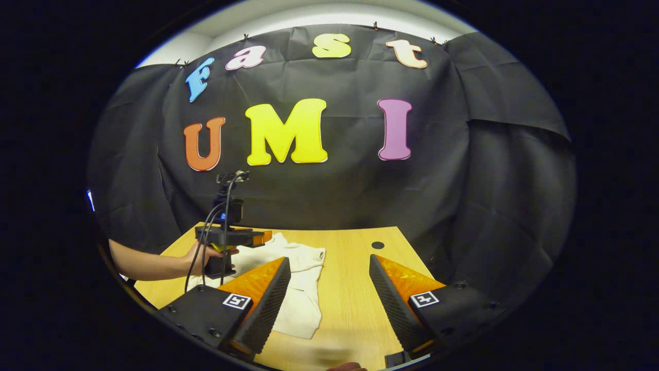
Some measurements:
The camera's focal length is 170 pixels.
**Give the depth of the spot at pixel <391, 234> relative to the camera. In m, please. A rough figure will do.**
Roughly 0.71 m.

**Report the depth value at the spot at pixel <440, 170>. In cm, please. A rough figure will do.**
69 cm.

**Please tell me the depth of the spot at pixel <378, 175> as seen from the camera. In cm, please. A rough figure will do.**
Depth: 71 cm.

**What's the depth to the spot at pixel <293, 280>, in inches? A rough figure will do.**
Its depth is about 17 in.

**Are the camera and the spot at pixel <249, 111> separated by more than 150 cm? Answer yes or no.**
No

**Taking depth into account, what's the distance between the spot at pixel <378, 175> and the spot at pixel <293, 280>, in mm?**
Looks like 576 mm.

